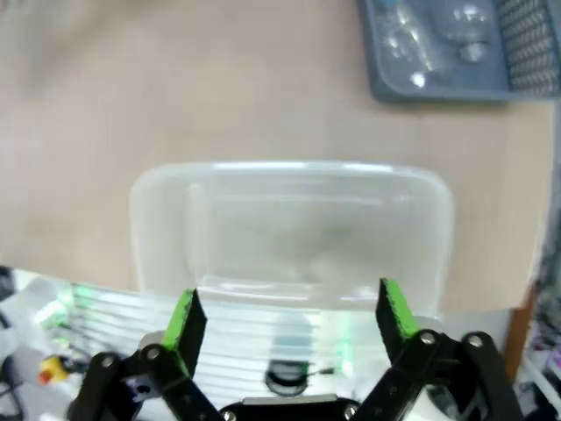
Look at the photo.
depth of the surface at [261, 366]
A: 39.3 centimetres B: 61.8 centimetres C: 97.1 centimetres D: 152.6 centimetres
B
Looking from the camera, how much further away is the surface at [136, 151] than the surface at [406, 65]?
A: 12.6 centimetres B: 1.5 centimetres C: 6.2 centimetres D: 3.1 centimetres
C
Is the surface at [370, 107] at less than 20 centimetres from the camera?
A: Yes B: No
B
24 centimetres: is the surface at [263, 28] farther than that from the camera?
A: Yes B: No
A
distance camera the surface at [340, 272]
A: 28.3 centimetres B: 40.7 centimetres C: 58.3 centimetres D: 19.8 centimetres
B
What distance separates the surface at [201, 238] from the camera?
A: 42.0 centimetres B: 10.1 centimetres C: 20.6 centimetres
A
